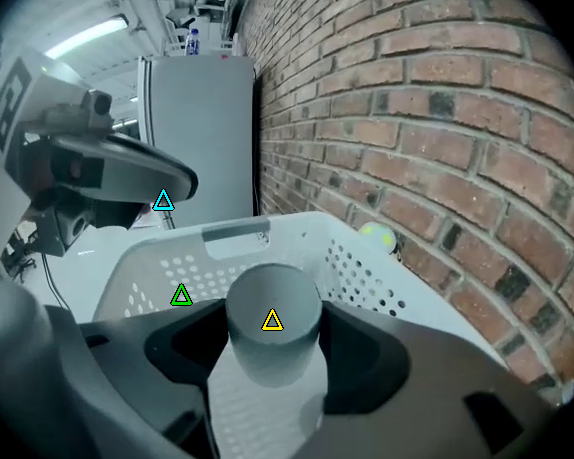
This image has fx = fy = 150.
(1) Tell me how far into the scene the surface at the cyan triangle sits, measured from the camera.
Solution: Its depth is about 0.080 m.
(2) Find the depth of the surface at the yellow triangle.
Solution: Roughly 0.067 m.
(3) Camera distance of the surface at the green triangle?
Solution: Looks like 0.163 m.
